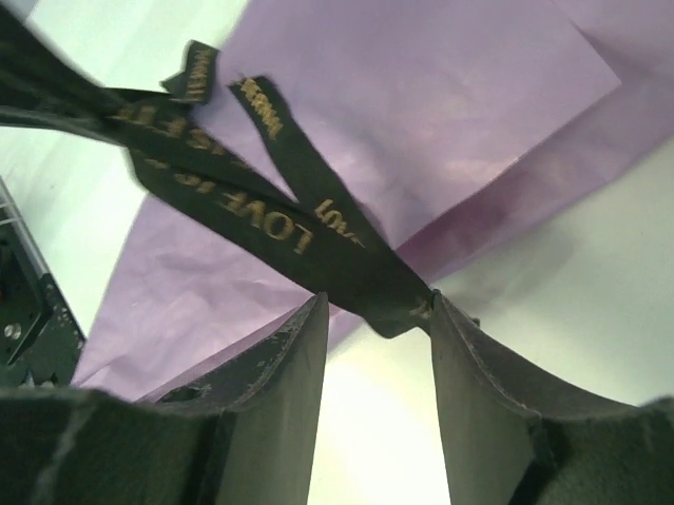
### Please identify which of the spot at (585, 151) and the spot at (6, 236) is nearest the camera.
The spot at (585, 151).

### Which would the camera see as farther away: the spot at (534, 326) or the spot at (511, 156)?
The spot at (534, 326).

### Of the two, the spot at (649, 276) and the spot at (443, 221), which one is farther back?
The spot at (443, 221).

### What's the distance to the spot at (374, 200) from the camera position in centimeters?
22.1 cm.

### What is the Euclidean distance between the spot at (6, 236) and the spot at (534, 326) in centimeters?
49.8 cm.

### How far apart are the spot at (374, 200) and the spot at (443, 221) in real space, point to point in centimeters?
4.0 cm.

